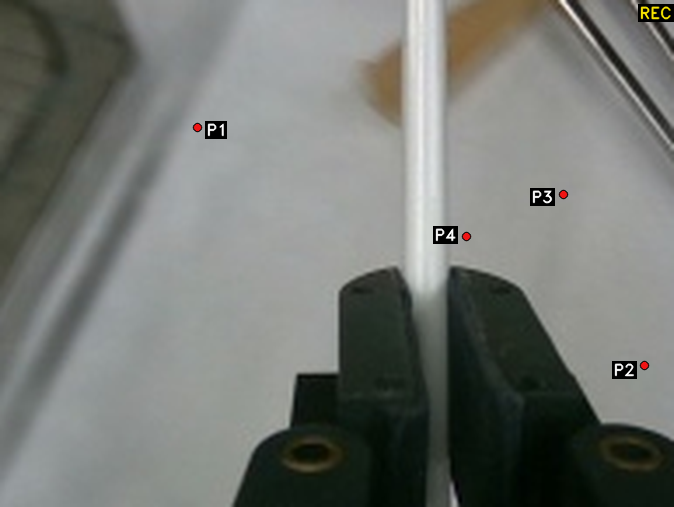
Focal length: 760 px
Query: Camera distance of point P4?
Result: 218 mm
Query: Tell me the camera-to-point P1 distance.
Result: 235 mm
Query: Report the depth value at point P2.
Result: 202 mm
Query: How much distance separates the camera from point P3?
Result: 223 mm
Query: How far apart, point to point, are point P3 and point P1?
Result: 112 mm
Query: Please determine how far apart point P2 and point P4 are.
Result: 60 mm
